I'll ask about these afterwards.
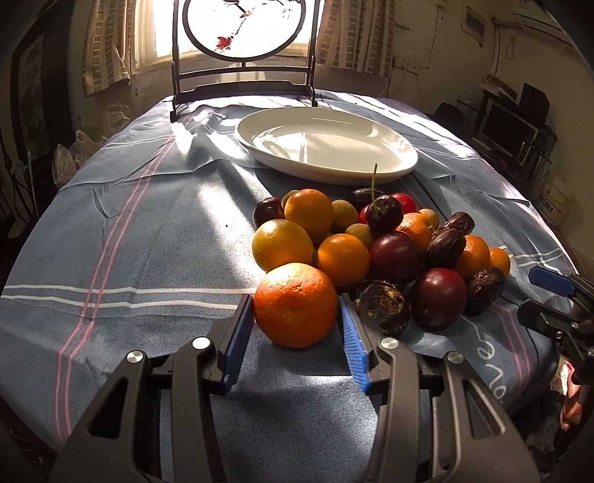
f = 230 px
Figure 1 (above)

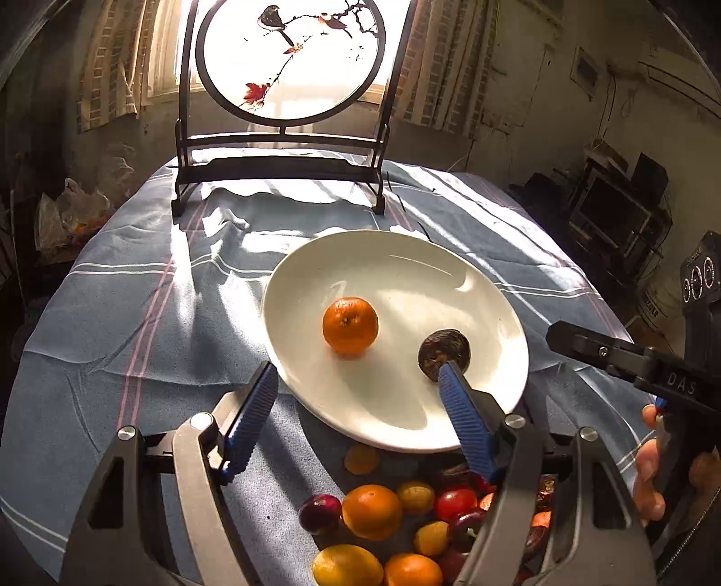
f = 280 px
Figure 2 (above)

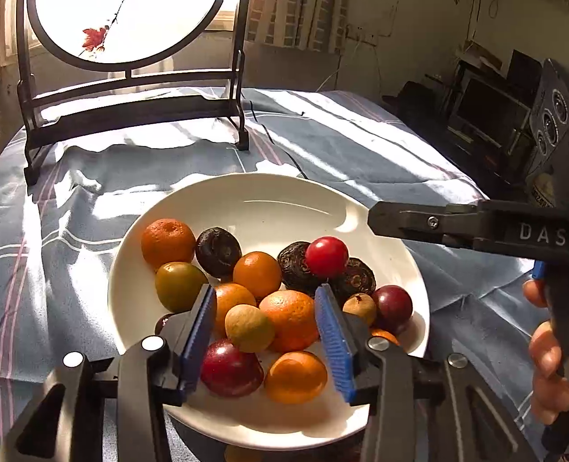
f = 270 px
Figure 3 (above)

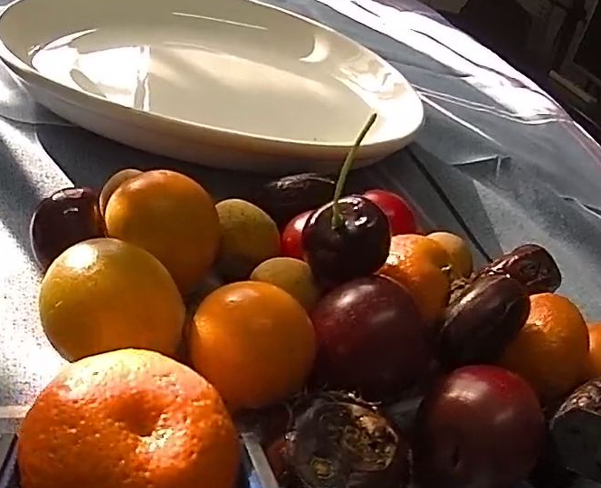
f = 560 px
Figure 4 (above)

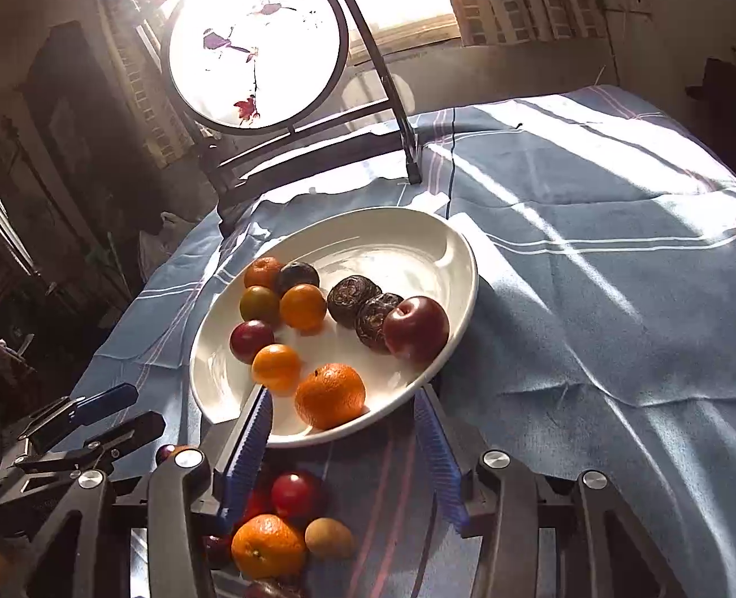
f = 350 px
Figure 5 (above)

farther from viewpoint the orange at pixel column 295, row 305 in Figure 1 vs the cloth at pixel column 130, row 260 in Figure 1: the cloth
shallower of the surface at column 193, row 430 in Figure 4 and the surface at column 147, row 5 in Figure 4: the surface at column 193, row 430 in Figure 4
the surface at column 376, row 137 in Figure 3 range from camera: 53.8 cm
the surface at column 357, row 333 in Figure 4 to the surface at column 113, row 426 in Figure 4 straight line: 8.6 cm
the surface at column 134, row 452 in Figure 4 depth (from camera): 8.8 cm
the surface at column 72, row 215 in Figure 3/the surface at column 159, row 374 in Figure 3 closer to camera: the surface at column 159, row 374 in Figure 3
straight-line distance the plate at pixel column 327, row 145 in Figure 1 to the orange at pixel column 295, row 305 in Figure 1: 27.9 cm
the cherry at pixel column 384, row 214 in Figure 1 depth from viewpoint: 15.5 cm
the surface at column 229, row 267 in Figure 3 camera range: 21.2 cm
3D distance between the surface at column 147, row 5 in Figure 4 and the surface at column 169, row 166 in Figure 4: 20.8 cm
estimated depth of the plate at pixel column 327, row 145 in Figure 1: 31.6 cm
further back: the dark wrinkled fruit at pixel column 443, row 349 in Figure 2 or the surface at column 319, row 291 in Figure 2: the surface at column 319, row 291 in Figure 2
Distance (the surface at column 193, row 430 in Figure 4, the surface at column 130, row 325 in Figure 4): 5.0 cm
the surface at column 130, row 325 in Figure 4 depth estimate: 13.7 cm
